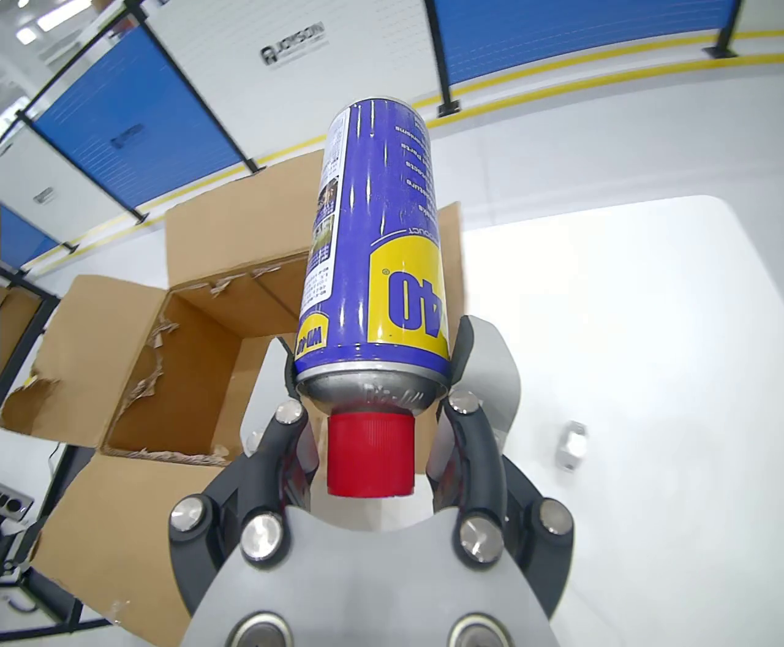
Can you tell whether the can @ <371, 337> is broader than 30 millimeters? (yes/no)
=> Yes
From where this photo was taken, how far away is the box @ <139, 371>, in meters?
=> 0.37 meters
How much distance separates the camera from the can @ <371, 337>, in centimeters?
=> 9 centimeters
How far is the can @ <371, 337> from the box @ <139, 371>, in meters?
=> 0.42 meters
